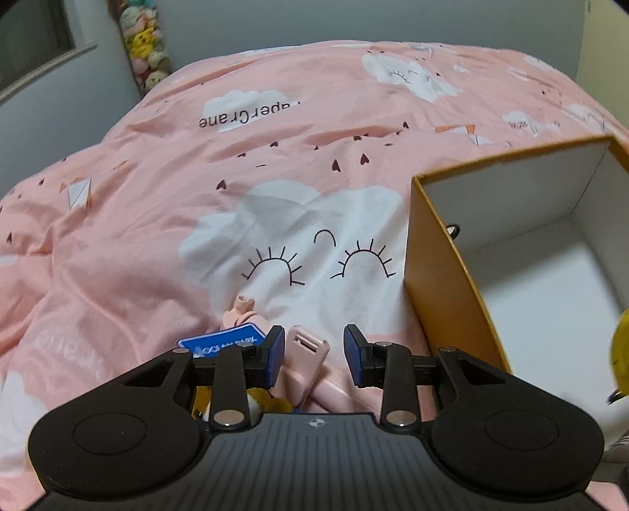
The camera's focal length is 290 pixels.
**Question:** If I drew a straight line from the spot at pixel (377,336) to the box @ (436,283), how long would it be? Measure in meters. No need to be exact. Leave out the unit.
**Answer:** 0.08

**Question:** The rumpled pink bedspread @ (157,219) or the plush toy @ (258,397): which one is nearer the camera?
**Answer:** plush toy

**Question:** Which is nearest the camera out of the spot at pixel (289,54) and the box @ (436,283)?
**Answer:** box @ (436,283)

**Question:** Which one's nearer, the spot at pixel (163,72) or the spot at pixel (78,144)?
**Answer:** spot at pixel (78,144)

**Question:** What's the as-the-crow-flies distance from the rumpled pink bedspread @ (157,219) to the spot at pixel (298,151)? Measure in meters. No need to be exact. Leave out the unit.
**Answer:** 0.17

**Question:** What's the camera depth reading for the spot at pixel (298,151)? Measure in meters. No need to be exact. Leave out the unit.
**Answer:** 0.31

